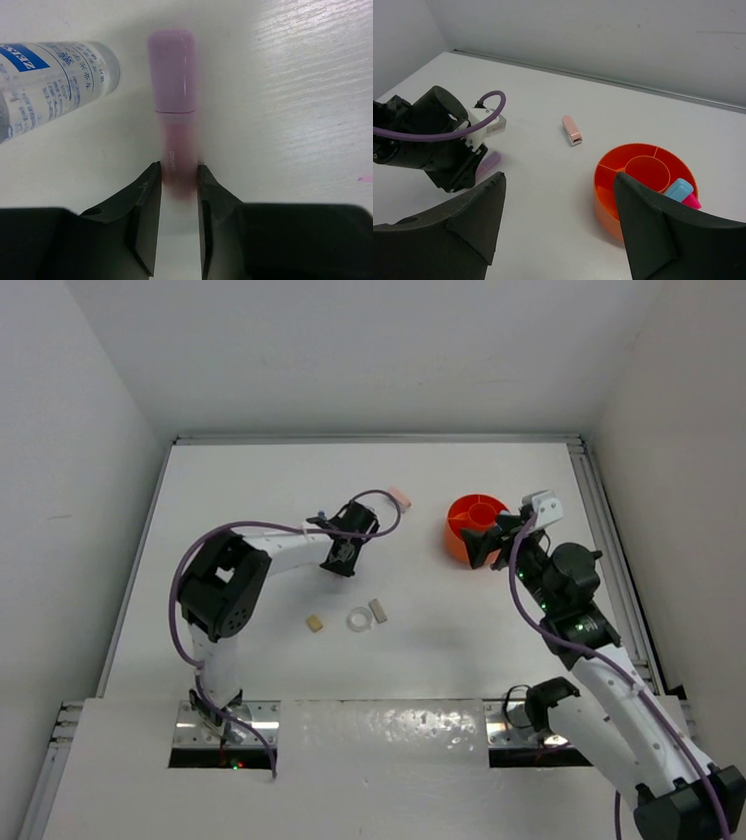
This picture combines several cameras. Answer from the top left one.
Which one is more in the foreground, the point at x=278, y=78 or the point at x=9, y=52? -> The point at x=9, y=52
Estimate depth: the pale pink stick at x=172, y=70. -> 12.0 cm
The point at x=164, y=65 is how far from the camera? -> 12.0 cm
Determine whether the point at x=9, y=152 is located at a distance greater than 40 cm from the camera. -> No
